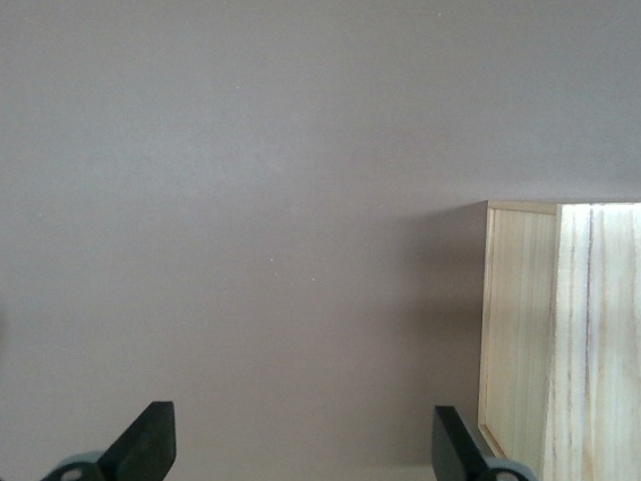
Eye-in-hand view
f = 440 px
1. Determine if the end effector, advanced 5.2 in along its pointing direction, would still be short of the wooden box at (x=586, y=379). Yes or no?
yes
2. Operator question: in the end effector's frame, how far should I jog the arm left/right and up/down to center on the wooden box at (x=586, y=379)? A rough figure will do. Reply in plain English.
The in-plane displacement from the gripper axis to the wooden box at (x=586, y=379) amounts to 0.27 m to the right and 0.08 m down.
